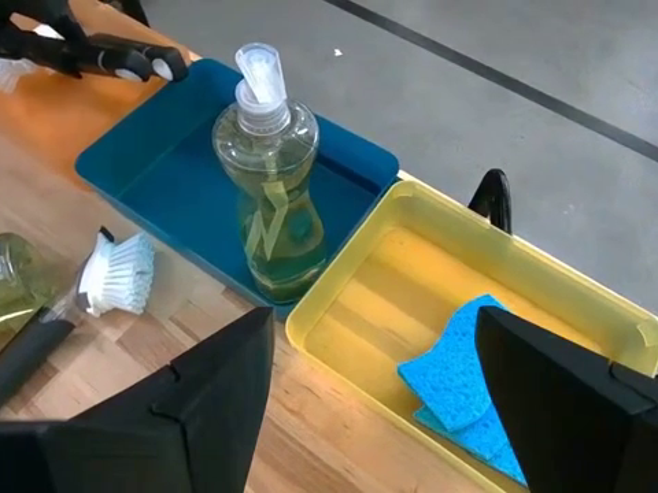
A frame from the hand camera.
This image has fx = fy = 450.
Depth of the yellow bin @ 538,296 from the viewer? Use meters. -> Depth: 0.409 meters.
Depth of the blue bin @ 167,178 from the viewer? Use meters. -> Depth: 0.485 meters.
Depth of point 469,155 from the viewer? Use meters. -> Depth: 1.611 meters.
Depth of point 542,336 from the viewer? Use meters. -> Depth: 0.085 meters.
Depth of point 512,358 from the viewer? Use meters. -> Depth: 0.087 meters.
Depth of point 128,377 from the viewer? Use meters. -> Depth: 0.384 meters.
